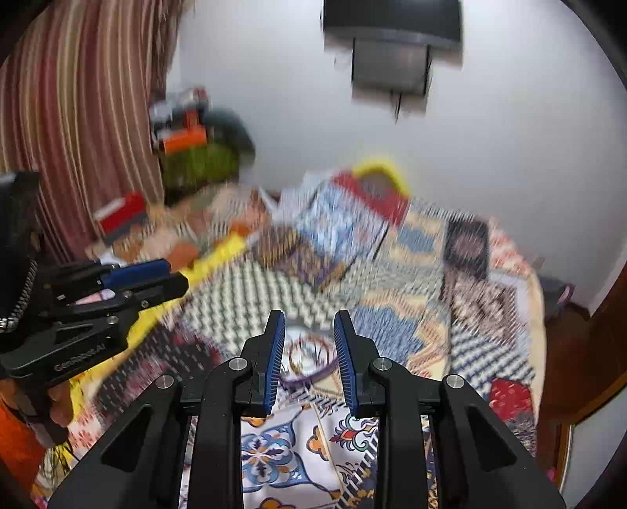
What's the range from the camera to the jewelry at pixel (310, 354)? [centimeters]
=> approx. 31.1 cm
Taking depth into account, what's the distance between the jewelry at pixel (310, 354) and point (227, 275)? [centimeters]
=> approx. 23.6 cm
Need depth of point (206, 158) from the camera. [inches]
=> approx. 55.3 in
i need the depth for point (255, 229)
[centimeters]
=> approx. 95.8 cm
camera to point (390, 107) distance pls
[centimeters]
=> approx. 107.0 cm
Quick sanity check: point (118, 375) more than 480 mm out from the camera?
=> no
